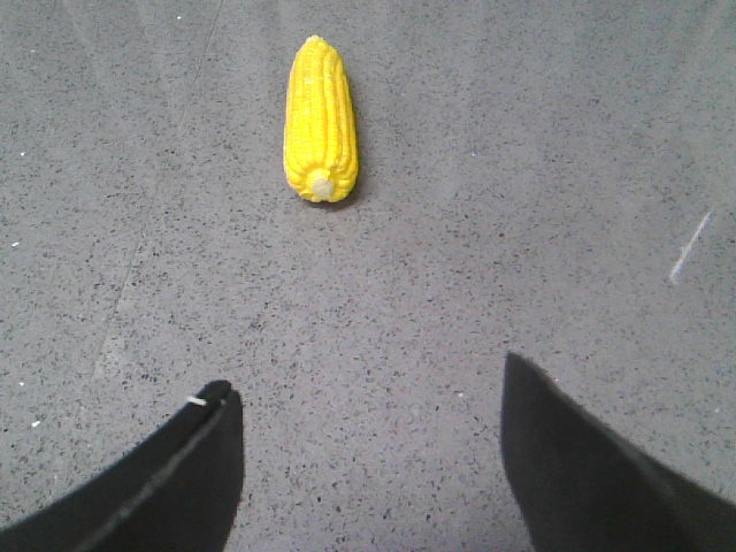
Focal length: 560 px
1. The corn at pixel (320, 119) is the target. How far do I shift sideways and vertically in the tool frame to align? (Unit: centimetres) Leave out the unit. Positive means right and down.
(-3.5, -2.8)
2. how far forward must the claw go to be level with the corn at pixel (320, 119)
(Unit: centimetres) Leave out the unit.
29.0
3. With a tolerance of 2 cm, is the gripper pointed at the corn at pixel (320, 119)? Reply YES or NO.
NO
